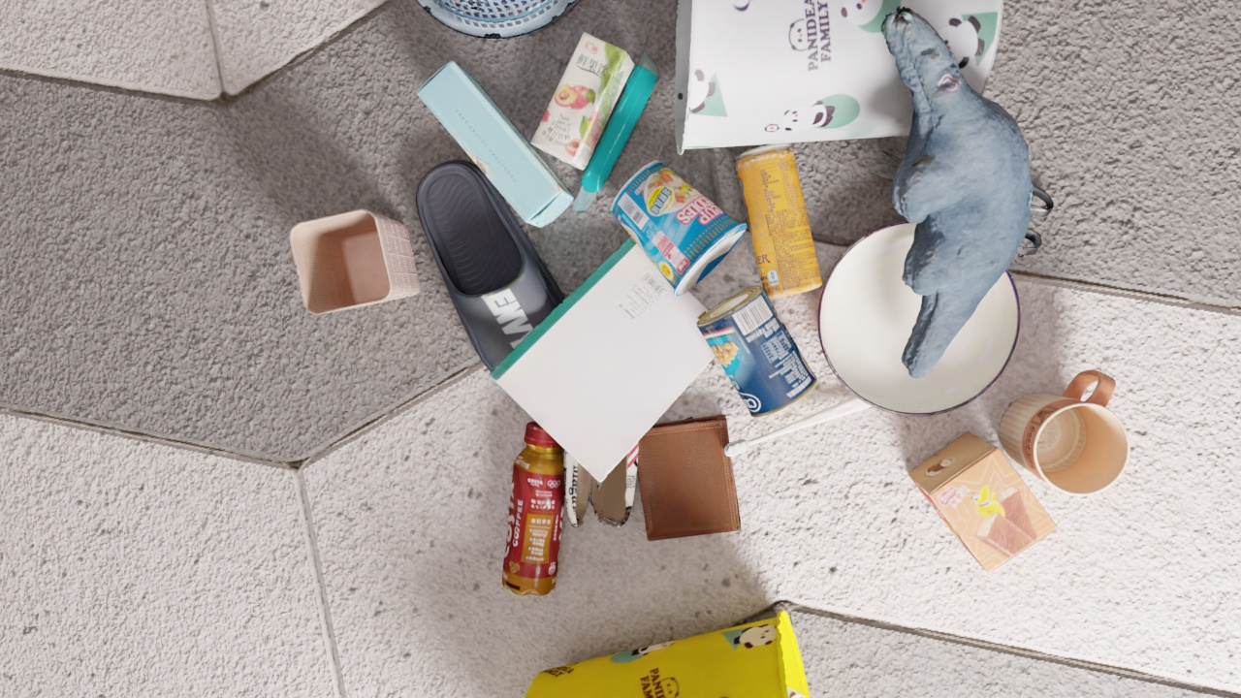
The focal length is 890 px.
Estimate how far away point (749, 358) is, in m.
0.837
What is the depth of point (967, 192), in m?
0.707
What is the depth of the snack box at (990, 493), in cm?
86.0
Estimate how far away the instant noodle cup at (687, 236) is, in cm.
87.7
